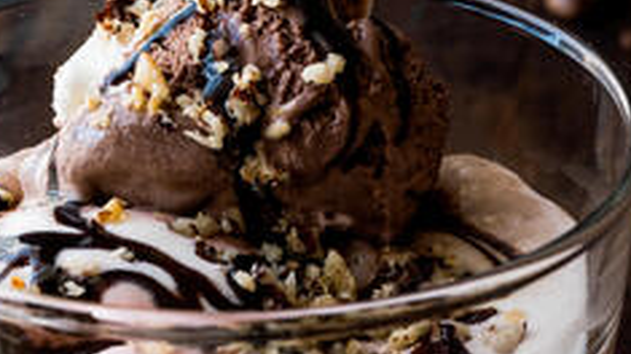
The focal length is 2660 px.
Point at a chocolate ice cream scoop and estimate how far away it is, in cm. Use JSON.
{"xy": [261, 97], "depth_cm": 30.0}
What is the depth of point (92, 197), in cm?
30.4
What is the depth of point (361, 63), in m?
0.303
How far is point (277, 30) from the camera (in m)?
0.302
